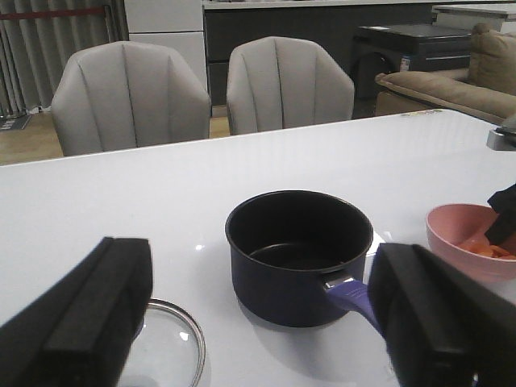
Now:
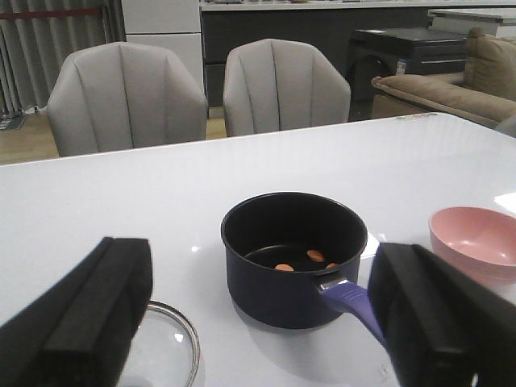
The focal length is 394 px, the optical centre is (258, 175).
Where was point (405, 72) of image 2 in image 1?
[409, 68]
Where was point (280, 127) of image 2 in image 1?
[283, 125]
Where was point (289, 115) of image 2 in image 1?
[293, 113]
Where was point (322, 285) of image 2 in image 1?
[327, 283]
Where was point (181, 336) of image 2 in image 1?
[186, 335]
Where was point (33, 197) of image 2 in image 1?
[38, 196]
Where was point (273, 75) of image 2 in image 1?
[276, 73]
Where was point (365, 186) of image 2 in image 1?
[370, 184]
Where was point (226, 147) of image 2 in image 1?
[229, 146]
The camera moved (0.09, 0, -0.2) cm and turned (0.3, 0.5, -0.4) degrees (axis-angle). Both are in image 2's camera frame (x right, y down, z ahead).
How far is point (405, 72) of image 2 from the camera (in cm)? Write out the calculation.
Match in image 1: (409, 68)
Lens distortion: small
Corrected for the turn = (409, 68) rotated by (-0.3, -0.5, 0.4) degrees = (406, 72)
Parallax in x = 406 − 405 = 1 px, too small to triangulate
Estimated depth ≈ 201.5 cm
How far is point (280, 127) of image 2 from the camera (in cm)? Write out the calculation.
Match in image 1: (283, 125)
Lens distortion: small
Corrected for the turn = (283, 125) rotated by (-0.3, -0.5, 0.4) degrees = (280, 127)
Parallax in x = 280 − 280 = 0 px, too small to triangulate
Estimated depth ≈ 149.2 cm
